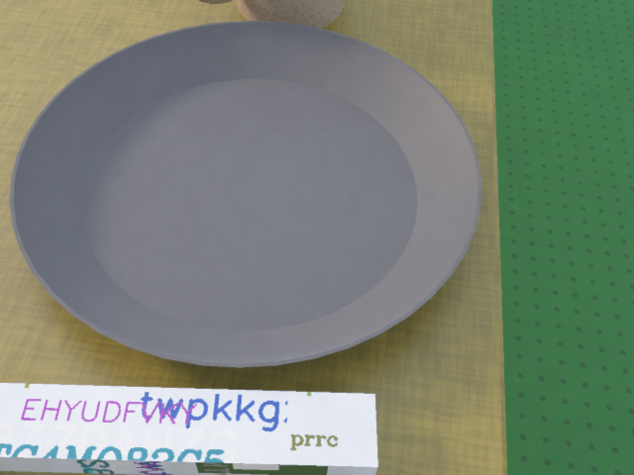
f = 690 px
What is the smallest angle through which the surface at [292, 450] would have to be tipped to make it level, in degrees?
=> 0
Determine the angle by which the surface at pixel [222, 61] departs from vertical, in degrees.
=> 56
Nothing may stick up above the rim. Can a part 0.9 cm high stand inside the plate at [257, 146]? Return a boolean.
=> true
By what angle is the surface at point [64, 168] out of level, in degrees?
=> 34
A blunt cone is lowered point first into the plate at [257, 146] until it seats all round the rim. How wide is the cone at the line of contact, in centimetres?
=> 18.4
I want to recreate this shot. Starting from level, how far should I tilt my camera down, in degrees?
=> 52
